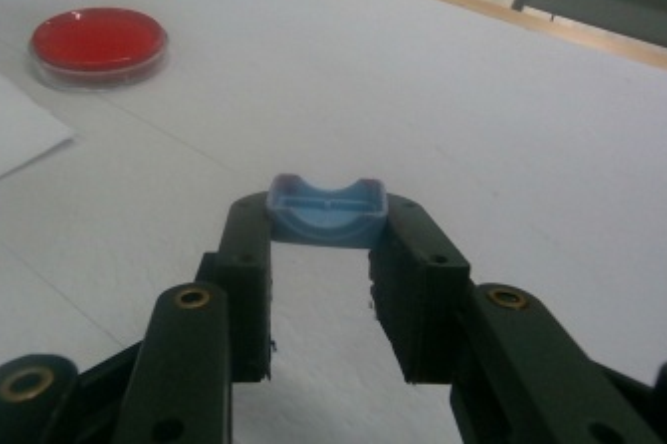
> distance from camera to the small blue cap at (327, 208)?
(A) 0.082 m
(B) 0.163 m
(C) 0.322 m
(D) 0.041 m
A
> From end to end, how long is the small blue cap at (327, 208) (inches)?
0.9 in.
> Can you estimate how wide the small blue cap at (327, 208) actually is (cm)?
1.1 cm.
